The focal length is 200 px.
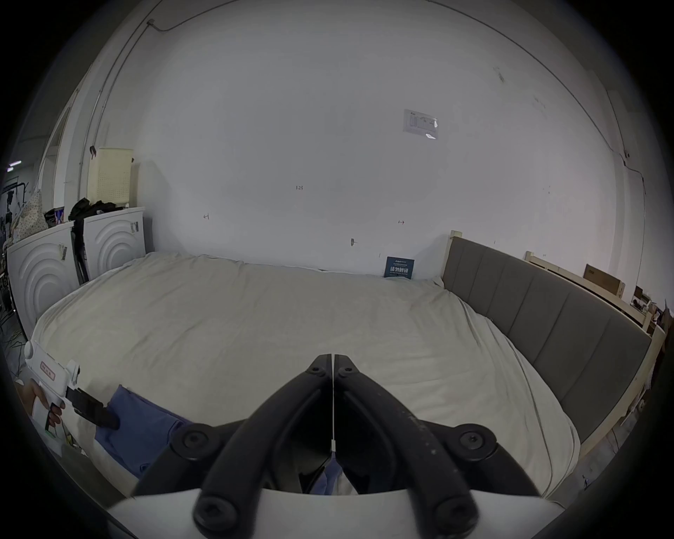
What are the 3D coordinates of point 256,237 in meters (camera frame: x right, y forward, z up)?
(-0.488, 1.139, 0.199)

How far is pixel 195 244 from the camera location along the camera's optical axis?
1.157 metres

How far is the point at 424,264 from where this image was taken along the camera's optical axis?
3.839 ft

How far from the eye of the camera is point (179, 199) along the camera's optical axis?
1065 mm

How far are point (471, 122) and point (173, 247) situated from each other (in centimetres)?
227.7

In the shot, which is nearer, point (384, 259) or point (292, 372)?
point (292, 372)

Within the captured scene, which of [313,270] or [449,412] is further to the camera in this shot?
[313,270]

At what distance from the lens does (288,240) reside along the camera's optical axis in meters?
1.143

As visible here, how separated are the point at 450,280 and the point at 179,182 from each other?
1.857 metres

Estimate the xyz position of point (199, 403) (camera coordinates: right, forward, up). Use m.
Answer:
(-0.271, 0.273, -0.264)

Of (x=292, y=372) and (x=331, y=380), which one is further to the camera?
(x=292, y=372)

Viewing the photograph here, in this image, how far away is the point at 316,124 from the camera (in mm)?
933

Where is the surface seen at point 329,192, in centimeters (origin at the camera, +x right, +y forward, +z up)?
(-4.3, 105.8, 43.5)

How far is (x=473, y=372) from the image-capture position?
0.410 metres

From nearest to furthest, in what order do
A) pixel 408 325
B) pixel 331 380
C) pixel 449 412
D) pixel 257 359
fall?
pixel 331 380 → pixel 449 412 → pixel 257 359 → pixel 408 325

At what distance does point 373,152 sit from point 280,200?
0.597m

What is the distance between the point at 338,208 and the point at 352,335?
2.452 ft

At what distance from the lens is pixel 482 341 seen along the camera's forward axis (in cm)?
51.7

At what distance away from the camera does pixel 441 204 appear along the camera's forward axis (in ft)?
3.465

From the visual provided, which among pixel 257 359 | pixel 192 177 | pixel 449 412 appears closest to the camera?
pixel 449 412

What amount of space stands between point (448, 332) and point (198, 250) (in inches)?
59.12

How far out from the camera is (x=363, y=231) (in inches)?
44.16

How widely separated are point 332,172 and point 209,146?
853mm
